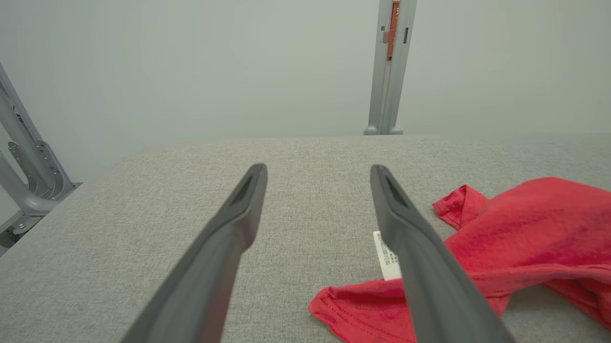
far object the point at (559, 123) vs the point at (134, 192): point at (559, 123)
the point at (326, 156) depth estimate (mm): 365
further back: the point at (528, 63) or the point at (560, 296): point at (528, 63)
more distant: the point at (66, 320) or the point at (192, 101): point at (192, 101)
